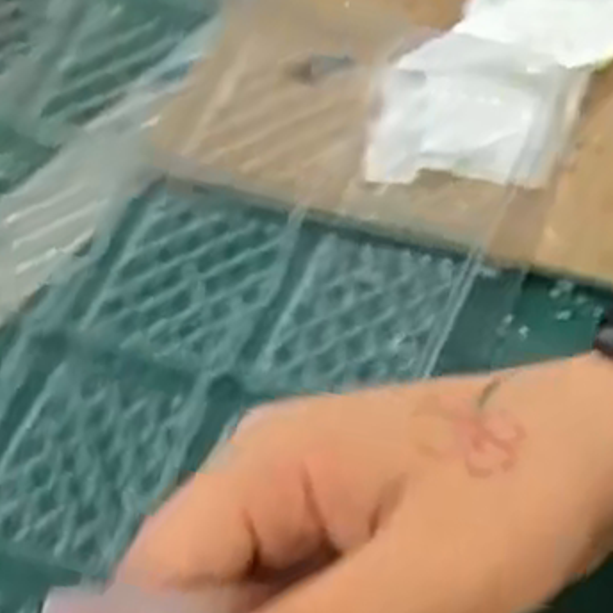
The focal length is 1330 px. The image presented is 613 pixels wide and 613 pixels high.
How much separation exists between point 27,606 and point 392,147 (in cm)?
19.2

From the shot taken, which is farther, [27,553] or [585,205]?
[585,205]

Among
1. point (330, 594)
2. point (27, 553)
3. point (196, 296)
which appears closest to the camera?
point (330, 594)

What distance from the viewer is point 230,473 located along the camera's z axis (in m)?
0.273

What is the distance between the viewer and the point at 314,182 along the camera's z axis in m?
0.444

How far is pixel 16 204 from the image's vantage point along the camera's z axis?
17.85 inches

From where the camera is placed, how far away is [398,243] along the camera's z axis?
42.6 centimetres

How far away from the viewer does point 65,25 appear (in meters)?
0.494

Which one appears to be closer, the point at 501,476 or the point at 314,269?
the point at 501,476

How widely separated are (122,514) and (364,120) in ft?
0.524

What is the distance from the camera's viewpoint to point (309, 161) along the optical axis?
446 mm

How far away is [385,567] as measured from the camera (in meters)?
0.254

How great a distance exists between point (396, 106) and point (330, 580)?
24.0 centimetres

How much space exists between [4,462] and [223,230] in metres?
0.101

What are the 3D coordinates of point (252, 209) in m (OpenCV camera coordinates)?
(-0.018, -0.032, 0.451)

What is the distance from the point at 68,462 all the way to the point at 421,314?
0.113 metres

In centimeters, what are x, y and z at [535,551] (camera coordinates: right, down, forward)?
(4.5, 4.9, 25.9)

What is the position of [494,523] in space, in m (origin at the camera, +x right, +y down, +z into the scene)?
(0.037, 0.042, 0.257)

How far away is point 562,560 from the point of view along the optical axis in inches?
10.28

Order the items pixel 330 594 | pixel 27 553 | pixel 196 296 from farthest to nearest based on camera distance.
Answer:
1. pixel 196 296
2. pixel 27 553
3. pixel 330 594

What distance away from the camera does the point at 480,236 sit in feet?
1.381

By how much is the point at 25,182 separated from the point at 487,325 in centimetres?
16.2

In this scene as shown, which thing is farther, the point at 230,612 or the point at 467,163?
the point at 467,163
